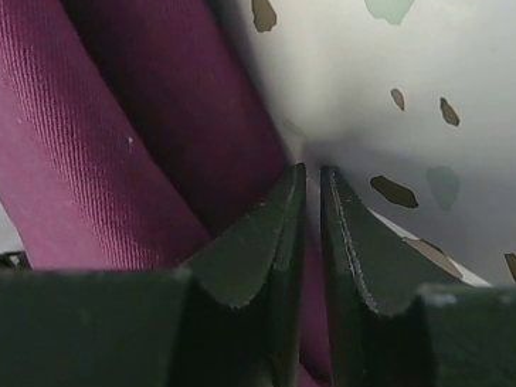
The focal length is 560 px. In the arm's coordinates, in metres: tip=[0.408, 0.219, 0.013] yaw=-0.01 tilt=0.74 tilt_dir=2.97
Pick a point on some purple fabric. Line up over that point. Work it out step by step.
Purple fabric: pixel (43, 16)
Going straight down, the gripper lands at: (320, 171)
Offset right in the picture ≈ -0.024 m
Offset up in the picture ≈ 0.063 m
Picture right, in the arm's axes = (cos(yaw), sin(yaw)) = (cos(-0.01), sin(-0.01)) = (1.000, -0.010)
Picture up, in the arm's axes = (-sin(yaw), cos(yaw)) = (0.010, 1.000)
Move = offset right × picture right + offset up × picture up = -0.024 × (1.000, -0.010) + 0.063 × (0.010, 1.000) = (-0.023, 0.063) m
Target = tip + move = (0.408, 0.219) + (-0.023, 0.063) = (0.385, 0.282) m
Distance to move = √((-0.023)² + 0.063²) = 0.067 m
Lined up before the move (within 0.02 m)? 0.067 ≥ 0.02, so no
